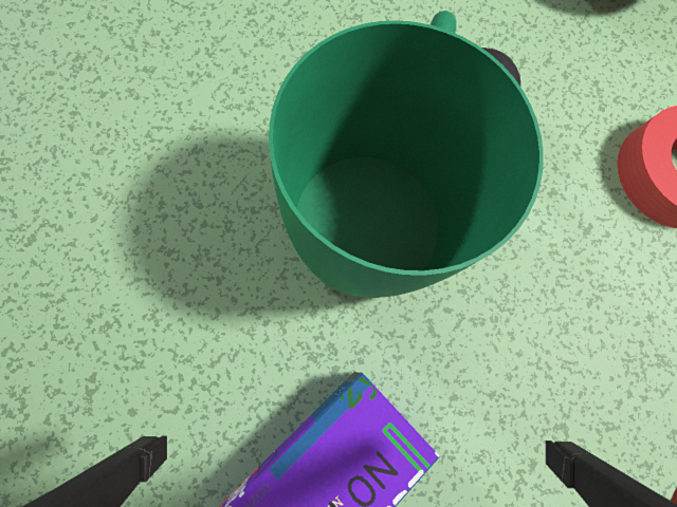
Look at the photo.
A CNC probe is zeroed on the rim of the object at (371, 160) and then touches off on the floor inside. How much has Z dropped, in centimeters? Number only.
9
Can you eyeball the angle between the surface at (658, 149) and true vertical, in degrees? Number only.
90
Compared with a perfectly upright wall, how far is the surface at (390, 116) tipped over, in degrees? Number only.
6
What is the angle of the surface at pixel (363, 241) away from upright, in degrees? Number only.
90
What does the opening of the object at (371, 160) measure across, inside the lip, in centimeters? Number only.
9
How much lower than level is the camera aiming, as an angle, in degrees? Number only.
75
